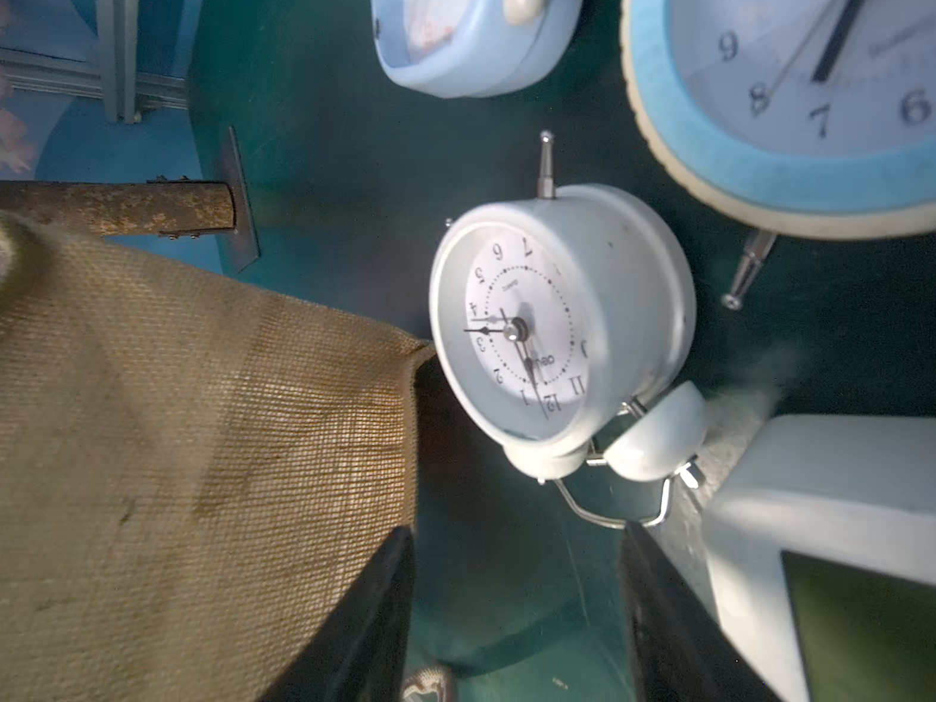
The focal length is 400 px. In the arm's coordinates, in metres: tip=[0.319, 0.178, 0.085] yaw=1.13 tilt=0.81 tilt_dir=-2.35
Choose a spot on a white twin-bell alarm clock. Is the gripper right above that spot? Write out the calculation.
White twin-bell alarm clock: at (559, 321)
Where the gripper would land: (654, 446)
Gap right in the picture ≈ -0.011 m
Gap up in the picture ≈ 0.049 m
Picture right, in the arm's axes = (cos(yaw), sin(yaw)) = (cos(1.13), sin(1.13)) = (0.427, 0.904)
Picture up, in the arm's axes = (-sin(yaw), cos(yaw)) = (-0.904, 0.427)
Move = gap right * picture right + gap up * picture up = -0.011 * (0.427, 0.904) + 0.049 * (-0.904, 0.427) = (-0.049, 0.011) m
Target = tip + move = (0.319, 0.178) + (-0.049, 0.011) = (0.270, 0.189) m
Length of the move = sqrt((-0.049)^2 + 0.011^2) = 0.050 m
Lined up (within 0.02 m)? 0.050 >= 0.02, so no
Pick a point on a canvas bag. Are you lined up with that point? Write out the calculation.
Canvas bag: at (167, 389)
Where the gripper would land: (654, 446)
Gap right in the picture ≈ -0.137 m
Gap up in the picture ≈ 0.017 m
Picture right, in the arm's axes = (cos(yaw), sin(yaw)) = (cos(1.13), sin(1.13)) = (0.427, 0.904)
Picture up, in the arm's axes = (-sin(yaw), cos(yaw)) = (-0.904, 0.427)
Move = gap right * picture right + gap up * picture up = -0.137 * (0.427, 0.904) + 0.017 * (-0.904, 0.427) = (-0.074, -0.117) m
Target = tip + move = (0.319, 0.178) + (-0.074, -0.117) = (0.245, 0.061) m
Length of the move = sqrt((-0.074)^2 + (-0.117)^2) = 0.138 m
Lined up (within 0.02 m)? 0.138 >= 0.02, so no
